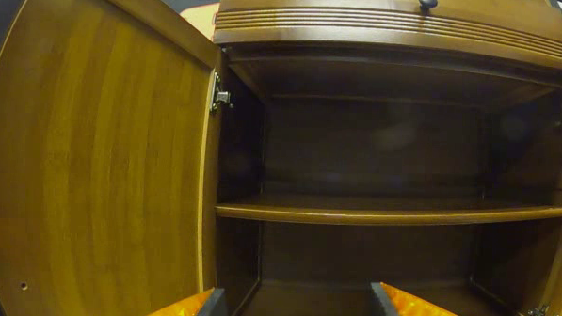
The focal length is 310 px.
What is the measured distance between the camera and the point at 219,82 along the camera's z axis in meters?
0.385

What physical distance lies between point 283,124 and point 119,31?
527 mm

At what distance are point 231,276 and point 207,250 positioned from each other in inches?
5.59

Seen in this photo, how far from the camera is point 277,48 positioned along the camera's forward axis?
0.377 meters

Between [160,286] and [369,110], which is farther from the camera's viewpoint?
[369,110]

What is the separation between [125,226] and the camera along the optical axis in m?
0.227

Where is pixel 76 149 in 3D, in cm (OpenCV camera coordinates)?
(-14.2, -0.7, 17.5)

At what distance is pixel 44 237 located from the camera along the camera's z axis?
0.462ft

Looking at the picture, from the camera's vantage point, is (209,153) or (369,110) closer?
(209,153)

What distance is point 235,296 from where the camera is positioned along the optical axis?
510 millimetres

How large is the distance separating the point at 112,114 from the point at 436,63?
0.385 metres

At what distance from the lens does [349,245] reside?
693 millimetres

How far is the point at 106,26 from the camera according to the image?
7.26 inches

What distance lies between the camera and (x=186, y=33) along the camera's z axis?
302 mm

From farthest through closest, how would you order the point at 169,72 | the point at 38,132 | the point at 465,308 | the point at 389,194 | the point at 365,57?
the point at 389,194 > the point at 465,308 > the point at 365,57 > the point at 169,72 > the point at 38,132

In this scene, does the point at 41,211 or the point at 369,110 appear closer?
the point at 41,211

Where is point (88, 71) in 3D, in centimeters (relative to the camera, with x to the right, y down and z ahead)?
(-13.9, -7.0, 17.7)

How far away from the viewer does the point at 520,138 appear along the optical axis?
1.604ft

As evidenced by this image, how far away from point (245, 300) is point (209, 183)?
0.373 meters

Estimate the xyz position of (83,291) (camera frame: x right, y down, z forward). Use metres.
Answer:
(-0.147, 0.111, 0.166)

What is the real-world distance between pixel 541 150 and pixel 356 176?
1.410 ft

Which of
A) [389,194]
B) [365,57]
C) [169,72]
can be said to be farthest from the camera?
[389,194]

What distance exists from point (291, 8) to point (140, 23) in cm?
22.0
